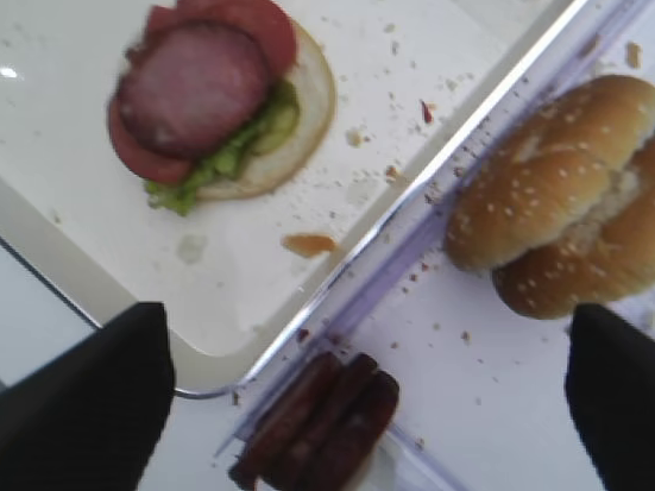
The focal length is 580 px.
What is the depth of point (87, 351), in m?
0.095
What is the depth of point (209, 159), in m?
0.229
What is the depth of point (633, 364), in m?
0.093
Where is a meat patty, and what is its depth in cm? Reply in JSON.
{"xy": [196, 81], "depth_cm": 22.2}
